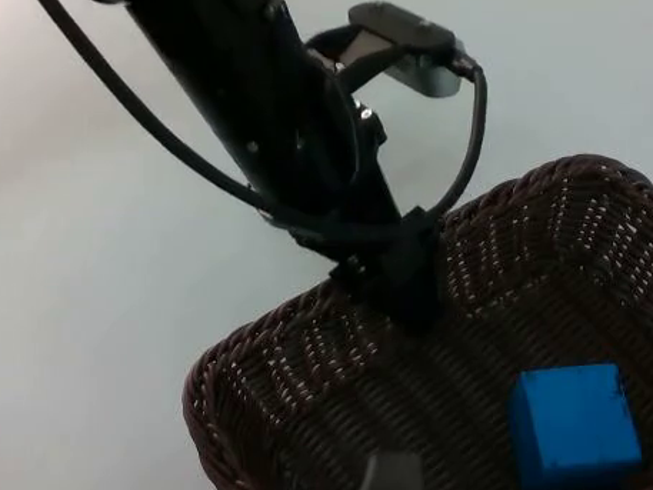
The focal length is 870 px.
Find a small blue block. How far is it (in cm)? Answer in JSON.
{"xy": [572, 423], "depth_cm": 42.9}
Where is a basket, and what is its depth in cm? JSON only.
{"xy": [572, 265], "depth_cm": 54.6}
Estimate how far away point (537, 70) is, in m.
0.656
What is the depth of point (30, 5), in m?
0.689
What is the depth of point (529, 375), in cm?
44.1
